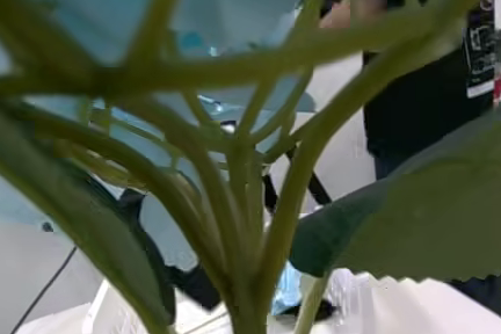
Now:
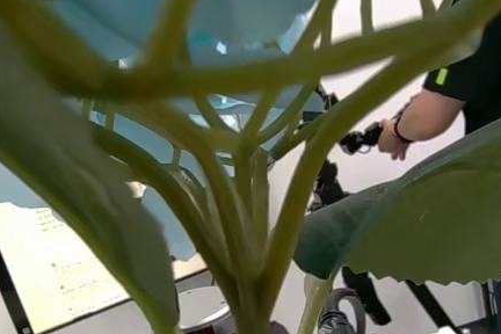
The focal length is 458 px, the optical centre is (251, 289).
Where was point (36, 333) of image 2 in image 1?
out of view
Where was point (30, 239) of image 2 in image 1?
out of view
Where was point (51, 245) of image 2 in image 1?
out of view
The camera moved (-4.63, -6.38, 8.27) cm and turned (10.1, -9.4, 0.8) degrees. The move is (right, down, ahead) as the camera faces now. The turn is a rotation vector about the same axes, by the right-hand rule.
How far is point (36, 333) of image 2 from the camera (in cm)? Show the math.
In image 1: out of view, so can't triangulate
Depth by eye ≈ 155.1 cm
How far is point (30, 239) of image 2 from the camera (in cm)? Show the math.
In image 1: out of view, so can't triangulate
Depth by eye ≈ 151.0 cm
